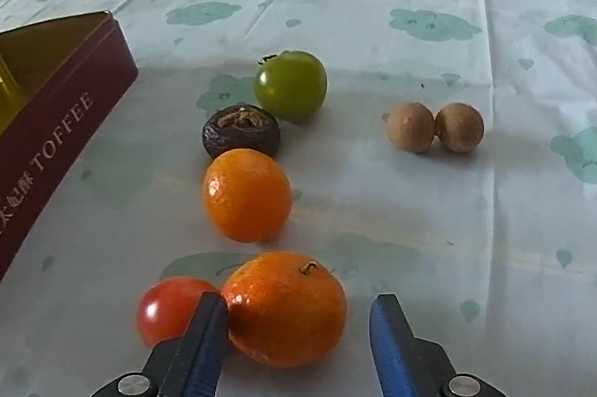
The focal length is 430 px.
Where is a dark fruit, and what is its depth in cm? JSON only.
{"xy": [241, 133], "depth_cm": 19.1}
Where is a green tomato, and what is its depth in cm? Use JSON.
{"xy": [290, 84], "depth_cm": 19.9}
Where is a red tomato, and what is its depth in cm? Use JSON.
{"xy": [170, 310], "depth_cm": 13.0}
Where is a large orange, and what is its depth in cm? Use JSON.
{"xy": [287, 310], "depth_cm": 11.9}
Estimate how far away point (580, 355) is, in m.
0.120
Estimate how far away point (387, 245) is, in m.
0.164
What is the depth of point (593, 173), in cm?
16.9
